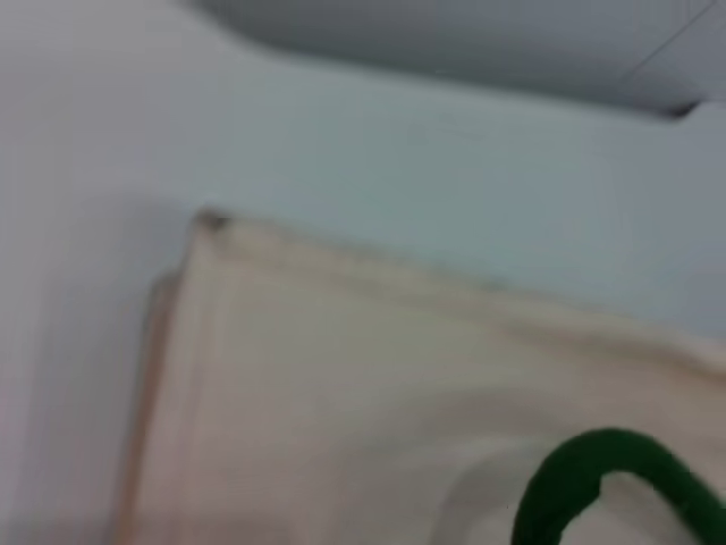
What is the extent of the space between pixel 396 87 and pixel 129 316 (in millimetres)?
194

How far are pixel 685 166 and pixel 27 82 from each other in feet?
1.251

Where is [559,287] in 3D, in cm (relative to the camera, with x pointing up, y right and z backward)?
(-0.7, 11.3, -38.4)

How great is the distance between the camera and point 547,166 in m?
0.408

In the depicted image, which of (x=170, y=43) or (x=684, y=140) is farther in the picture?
(x=684, y=140)

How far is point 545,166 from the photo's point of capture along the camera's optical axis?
0.407 metres

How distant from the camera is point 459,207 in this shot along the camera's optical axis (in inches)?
14.84

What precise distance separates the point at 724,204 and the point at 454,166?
194mm

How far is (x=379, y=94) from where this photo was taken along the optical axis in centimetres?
38.2

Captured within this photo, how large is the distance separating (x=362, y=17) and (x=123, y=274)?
0.650 ft

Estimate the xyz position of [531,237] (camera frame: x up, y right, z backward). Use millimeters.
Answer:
(21, 98, -388)

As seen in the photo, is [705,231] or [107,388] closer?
[107,388]

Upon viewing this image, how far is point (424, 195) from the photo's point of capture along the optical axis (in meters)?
0.371

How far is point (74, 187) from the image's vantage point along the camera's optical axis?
305 millimetres

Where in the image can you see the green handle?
(579, 477)

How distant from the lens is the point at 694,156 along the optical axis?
45.0 centimetres

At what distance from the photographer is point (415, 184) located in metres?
0.371

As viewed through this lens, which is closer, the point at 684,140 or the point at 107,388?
the point at 107,388
